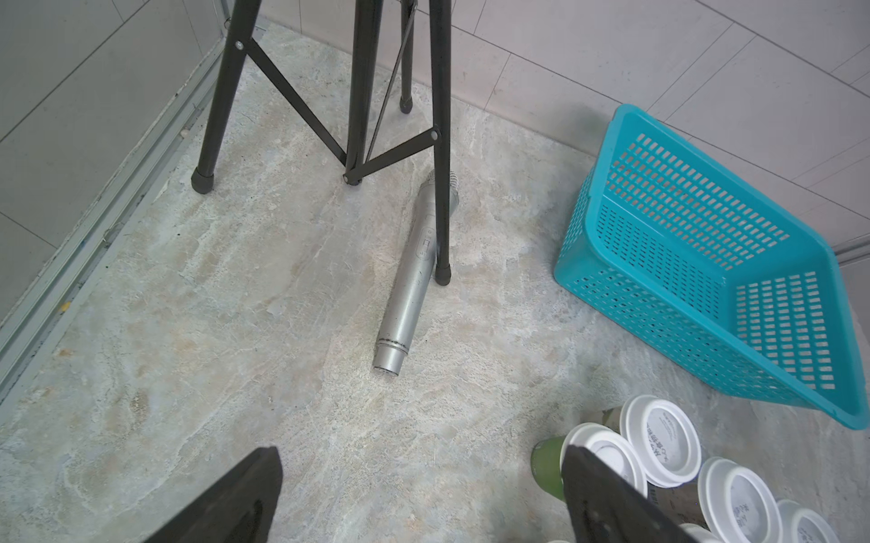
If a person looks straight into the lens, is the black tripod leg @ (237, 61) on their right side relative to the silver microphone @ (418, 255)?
yes
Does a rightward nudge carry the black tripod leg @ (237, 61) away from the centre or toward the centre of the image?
toward the centre
